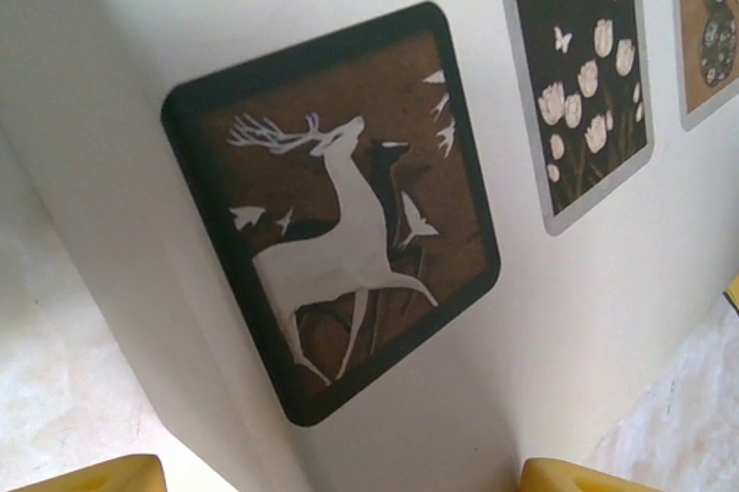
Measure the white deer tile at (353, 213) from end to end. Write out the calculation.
Actual size ≈ 3.9 cm
Endpoints: (295, 46), (404, 355)
Size in the image = √((404 − 295)² + (355 − 46)²) = 328 px
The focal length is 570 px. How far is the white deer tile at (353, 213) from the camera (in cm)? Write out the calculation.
Depth = focal length × actual size / size in the image = 570 × 3.9 / 328 = 6.8 cm
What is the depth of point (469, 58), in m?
0.074
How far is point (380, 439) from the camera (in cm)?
7.3
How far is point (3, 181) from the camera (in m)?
0.116
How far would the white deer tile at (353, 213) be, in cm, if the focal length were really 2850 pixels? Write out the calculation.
Depth = focal length × actual size / size in the image = 2850 × 3.9 / 328 = 33.9 cm
